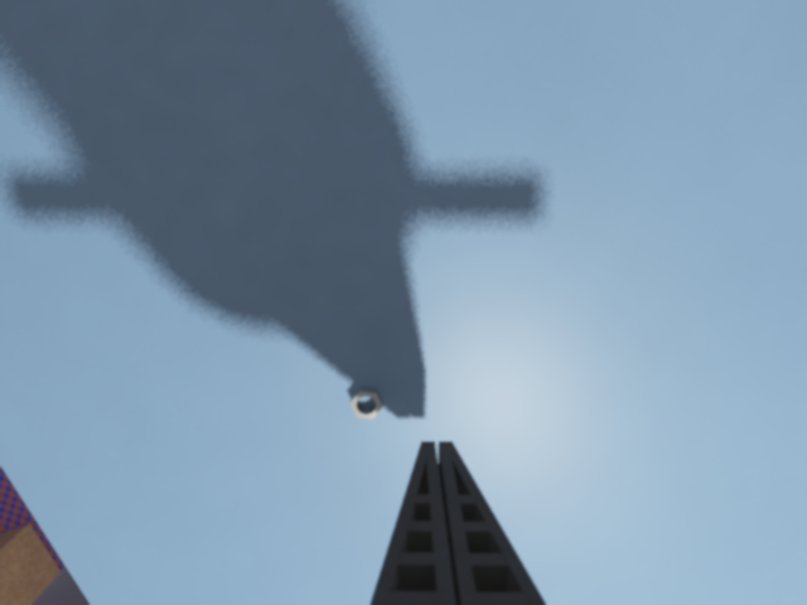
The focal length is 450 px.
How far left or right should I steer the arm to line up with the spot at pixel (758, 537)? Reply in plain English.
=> Around 12.5 cm to the right.
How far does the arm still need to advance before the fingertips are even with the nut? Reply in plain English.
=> 2.2 cm from the fingertips.
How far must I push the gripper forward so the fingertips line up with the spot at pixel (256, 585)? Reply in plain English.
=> 2.3 cm forward.
